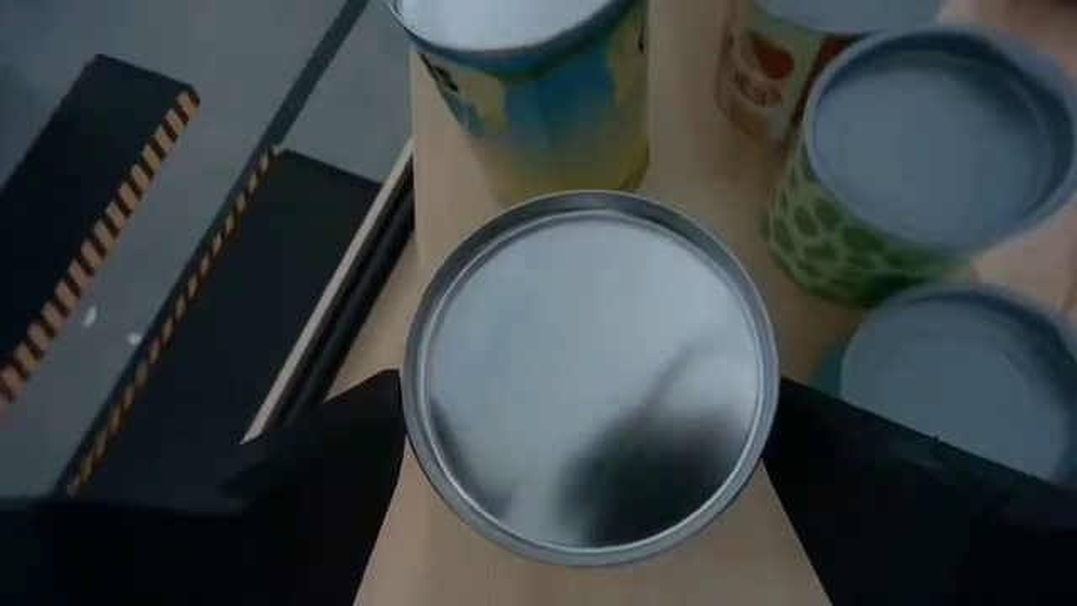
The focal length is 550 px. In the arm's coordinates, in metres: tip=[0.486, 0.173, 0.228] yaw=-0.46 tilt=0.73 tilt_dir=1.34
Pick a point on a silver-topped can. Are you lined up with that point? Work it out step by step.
Silver-topped can: pixel (588, 379)
Spot straight below the gripper: (592, 403)
Offset right in the picture ≈ 0.002 m
Offset up in the picture ≈ 0.001 m
Picture right, in the arm's axes = (cos(yaw), sin(yaw)) = (cos(-0.46), sin(-0.46)) = (0.896, -0.444)
Picture up, in the arm's axes = (-sin(yaw), cos(yaw)) = (0.444, 0.896)
Move = offset right × picture right + offset up × picture up = 0.002 × (0.896, -0.444) + 0.001 × (0.444, 0.896) = (0.002, 0.000) m
Target = tip + move = (0.486, 0.173) + (0.002, 0.000) = (0.488, 0.173) m
Length of the move = √(0.002² + 0.000²) = 0.002 m
Lined up (within 0.02 m)? 0.002 < 0.02, so yes
